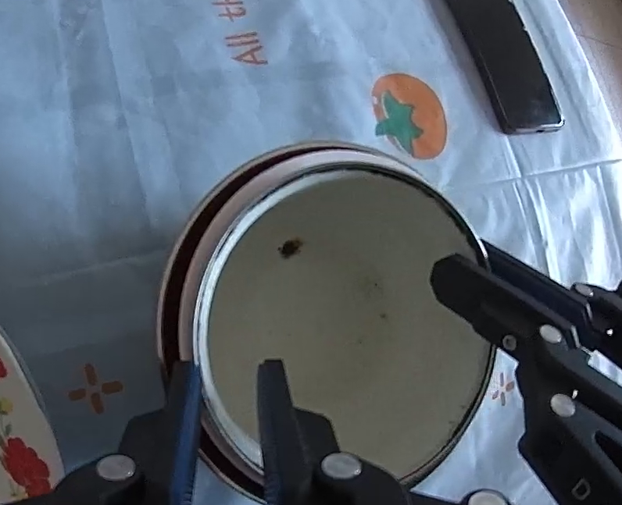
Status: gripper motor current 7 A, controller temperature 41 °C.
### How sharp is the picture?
Slightly soft and grainy

### In terms of distance to the camera, which is greater: the spot @ (x=343, y=339) or the surface at (x=533, y=282)?
the spot @ (x=343, y=339)

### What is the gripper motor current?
The gripper motor current is 7 A.

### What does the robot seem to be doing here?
Handling stacked round dishes

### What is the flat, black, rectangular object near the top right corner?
A phone

### How distant is the spot @ (x=343, y=339) from the spot @ (x=180, y=268) in inches?
2.9 in

### What's the range from the camera to the spot @ (x=180, y=268) in inches?
5.2 in

